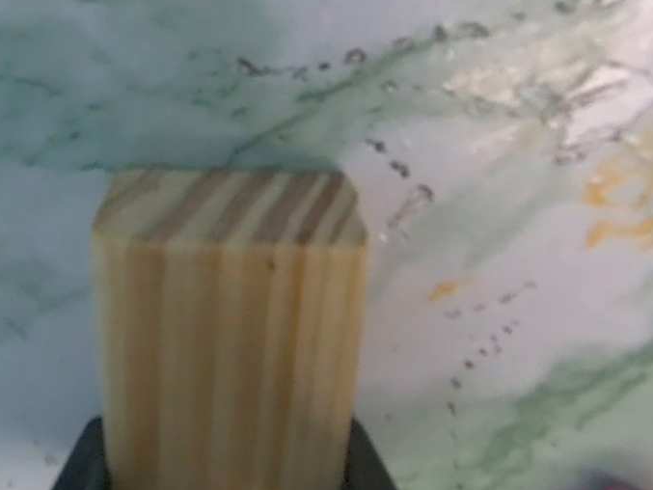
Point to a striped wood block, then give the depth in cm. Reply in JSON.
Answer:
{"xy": [231, 396], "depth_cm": 7.9}

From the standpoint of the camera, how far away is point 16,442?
0.102 meters

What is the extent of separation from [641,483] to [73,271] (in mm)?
89

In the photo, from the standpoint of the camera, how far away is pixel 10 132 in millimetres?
72

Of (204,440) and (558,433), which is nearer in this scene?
(204,440)

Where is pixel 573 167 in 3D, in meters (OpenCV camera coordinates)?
(0.028, -0.010, 0.083)

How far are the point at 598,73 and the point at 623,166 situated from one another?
0.040 ft

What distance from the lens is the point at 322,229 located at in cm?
7.3

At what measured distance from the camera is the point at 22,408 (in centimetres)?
9.8

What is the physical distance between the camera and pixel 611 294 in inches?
3.74

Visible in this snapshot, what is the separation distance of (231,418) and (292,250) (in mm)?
22

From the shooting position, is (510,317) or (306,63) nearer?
(306,63)

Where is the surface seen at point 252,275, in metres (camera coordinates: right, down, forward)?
(-0.008, 0.003, 0.071)

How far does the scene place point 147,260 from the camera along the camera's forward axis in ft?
0.225

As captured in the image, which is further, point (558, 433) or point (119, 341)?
point (558, 433)

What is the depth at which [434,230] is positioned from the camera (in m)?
0.086

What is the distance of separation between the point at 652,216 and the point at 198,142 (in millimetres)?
56

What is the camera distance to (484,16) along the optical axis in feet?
0.234
